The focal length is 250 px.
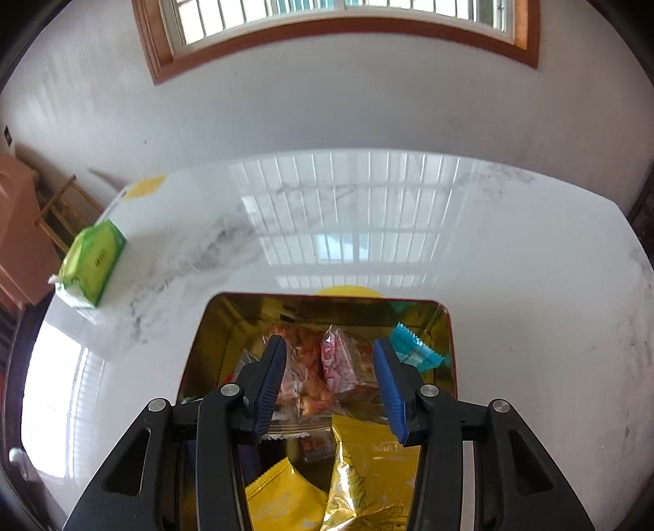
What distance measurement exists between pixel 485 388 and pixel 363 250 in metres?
0.177

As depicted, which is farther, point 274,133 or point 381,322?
point 274,133

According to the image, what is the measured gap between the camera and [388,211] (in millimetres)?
287

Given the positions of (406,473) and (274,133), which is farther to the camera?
(274,133)

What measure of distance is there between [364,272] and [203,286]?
0.564ft

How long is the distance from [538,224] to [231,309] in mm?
391

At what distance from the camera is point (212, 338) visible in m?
0.177

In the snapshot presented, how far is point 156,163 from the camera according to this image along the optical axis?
0.941 meters

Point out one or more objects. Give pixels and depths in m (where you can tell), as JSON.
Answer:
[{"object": "blue-wrapped candy", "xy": [413, 353], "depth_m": 0.161}, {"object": "small pink-wrapped snack", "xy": [346, 366], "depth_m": 0.146}, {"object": "wooden chair", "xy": [61, 213]}, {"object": "gold tin", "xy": [213, 327], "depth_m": 0.177}, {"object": "green tissue pack", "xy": [92, 264]}]

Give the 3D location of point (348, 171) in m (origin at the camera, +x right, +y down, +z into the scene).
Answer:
(0.031, -0.153, 0.346)

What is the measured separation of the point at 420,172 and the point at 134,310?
433 mm

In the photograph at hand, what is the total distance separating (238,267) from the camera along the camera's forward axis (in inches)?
10.24

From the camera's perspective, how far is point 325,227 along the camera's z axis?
0.281 metres

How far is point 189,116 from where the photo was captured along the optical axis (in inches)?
30.30

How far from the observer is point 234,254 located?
272mm

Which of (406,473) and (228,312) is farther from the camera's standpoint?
(228,312)

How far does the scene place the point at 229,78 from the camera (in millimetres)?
659

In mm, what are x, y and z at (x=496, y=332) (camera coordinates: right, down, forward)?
(152, 51, 186)
